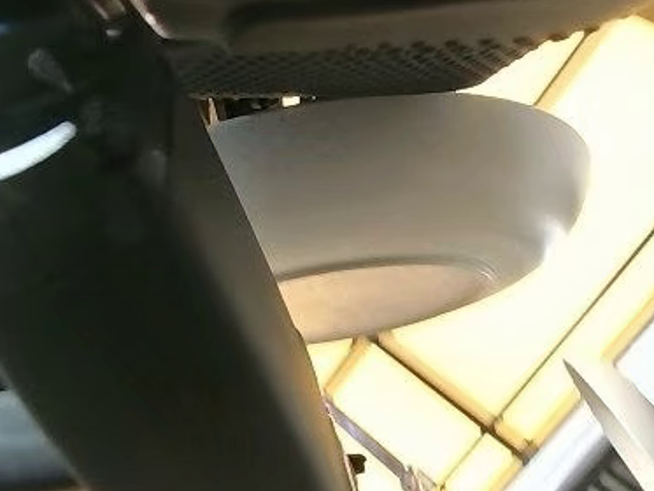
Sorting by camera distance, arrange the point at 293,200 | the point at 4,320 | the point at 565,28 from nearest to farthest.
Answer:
the point at 4,320 → the point at 565,28 → the point at 293,200

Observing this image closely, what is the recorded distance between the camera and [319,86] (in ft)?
0.290

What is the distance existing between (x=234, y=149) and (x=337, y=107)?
0.071 feet

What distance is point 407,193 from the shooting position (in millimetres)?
108

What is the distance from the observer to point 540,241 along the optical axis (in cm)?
12.8

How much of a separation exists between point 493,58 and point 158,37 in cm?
5.0

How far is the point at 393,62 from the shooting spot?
7.9 cm

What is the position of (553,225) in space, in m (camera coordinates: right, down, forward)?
(0.052, -0.004, 0.130)

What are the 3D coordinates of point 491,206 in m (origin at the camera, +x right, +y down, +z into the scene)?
(0.035, -0.008, 0.119)

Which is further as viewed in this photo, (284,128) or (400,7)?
(284,128)

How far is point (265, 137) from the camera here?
106 millimetres

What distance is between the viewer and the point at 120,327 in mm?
52

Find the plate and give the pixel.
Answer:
(405, 192)

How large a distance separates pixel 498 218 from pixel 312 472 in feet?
0.237

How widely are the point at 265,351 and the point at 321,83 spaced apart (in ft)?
0.145

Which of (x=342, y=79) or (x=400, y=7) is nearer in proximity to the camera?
(x=400, y=7)

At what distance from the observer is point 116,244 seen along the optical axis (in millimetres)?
50

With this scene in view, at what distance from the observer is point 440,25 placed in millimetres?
66
